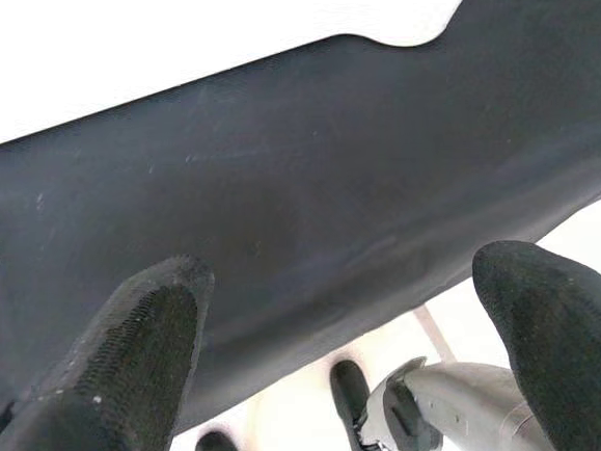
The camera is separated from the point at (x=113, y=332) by 7 cm.
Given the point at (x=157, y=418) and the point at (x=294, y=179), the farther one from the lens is the point at (x=294, y=179).
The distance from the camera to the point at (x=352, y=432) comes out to 67 cm.
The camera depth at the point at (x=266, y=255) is 22 cm.
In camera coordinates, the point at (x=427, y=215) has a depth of 24 cm.
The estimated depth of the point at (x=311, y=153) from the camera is 23 cm.
